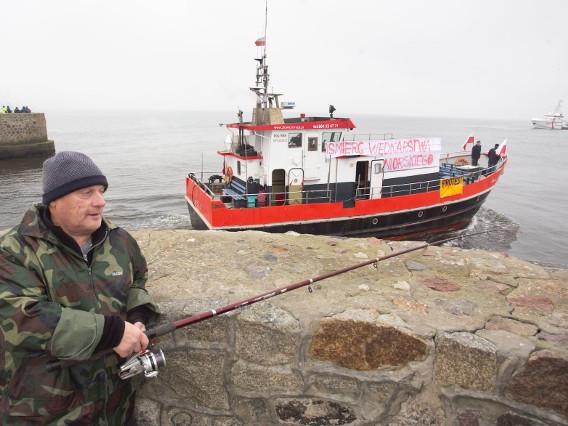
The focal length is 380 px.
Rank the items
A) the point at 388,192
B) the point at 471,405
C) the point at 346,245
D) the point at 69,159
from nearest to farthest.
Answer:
1. the point at 69,159
2. the point at 471,405
3. the point at 346,245
4. the point at 388,192

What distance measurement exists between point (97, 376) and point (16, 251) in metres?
0.64

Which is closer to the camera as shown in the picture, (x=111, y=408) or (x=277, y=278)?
(x=111, y=408)

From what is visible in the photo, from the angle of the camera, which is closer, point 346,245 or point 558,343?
point 558,343

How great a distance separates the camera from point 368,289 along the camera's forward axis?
255 cm

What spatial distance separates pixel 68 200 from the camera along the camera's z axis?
1629 millimetres

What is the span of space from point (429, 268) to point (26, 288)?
255 centimetres

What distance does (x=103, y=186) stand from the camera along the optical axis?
1.73 meters

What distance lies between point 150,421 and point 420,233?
1298 centimetres

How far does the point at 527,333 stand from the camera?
2.10m

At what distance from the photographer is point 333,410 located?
2.08 m

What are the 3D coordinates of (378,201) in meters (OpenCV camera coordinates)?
(3.02, -0.37, 12.26)

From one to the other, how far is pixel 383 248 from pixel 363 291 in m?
0.86

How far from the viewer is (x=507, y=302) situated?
2.44 meters

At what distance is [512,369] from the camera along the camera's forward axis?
6.19 ft

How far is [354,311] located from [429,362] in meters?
0.46

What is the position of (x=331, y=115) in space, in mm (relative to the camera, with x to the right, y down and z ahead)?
(1591, -3267, 12829)

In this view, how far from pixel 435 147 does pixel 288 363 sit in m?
13.1

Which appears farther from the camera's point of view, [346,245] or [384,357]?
[346,245]

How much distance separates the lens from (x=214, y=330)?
207 cm

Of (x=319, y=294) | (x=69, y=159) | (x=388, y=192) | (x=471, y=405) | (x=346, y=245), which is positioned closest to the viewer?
(x=69, y=159)

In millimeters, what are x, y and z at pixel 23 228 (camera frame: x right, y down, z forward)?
(-1077, 64, 1571)

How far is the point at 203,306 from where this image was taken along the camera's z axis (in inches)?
86.4
